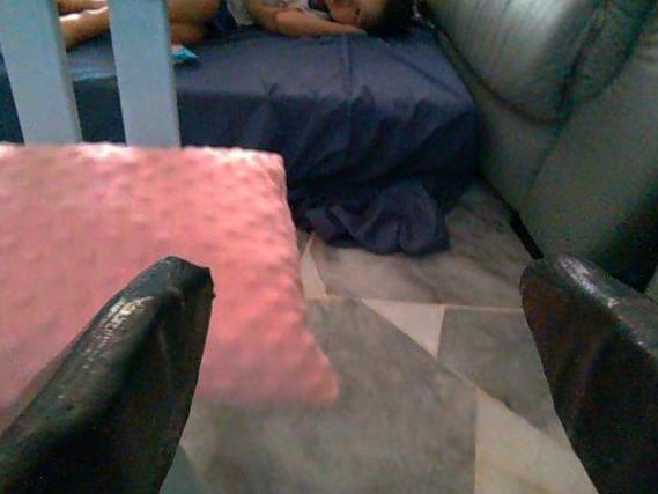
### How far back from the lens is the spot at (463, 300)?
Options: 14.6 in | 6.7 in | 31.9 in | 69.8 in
31.9 in

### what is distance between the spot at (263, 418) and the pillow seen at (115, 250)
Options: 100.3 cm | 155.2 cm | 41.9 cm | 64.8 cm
41.9 cm

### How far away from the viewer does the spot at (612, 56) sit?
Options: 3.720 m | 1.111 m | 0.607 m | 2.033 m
0.607 m

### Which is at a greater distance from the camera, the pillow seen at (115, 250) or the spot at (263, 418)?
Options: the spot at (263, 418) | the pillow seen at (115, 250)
the spot at (263, 418)

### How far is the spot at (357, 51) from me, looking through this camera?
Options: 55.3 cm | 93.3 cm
93.3 cm

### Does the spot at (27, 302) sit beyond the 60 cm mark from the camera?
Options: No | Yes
No

